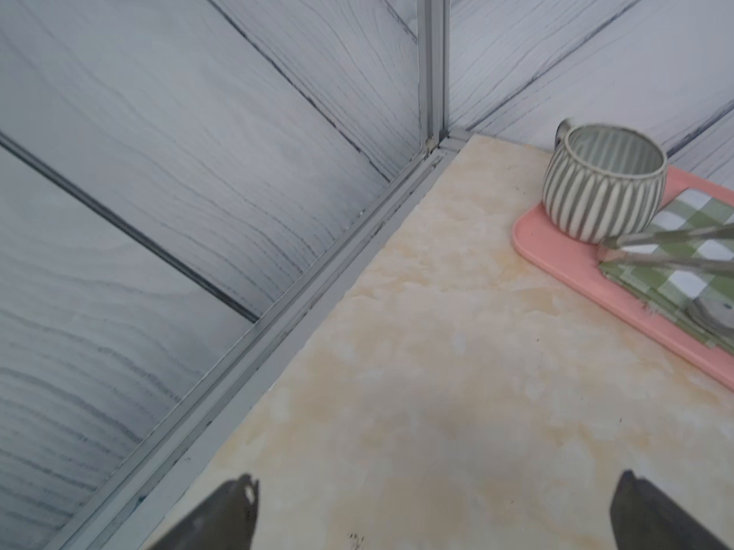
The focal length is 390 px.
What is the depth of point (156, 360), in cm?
29.6
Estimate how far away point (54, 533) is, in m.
0.254
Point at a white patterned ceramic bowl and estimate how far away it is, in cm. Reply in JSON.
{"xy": [605, 175], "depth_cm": 30.9}
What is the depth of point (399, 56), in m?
0.445
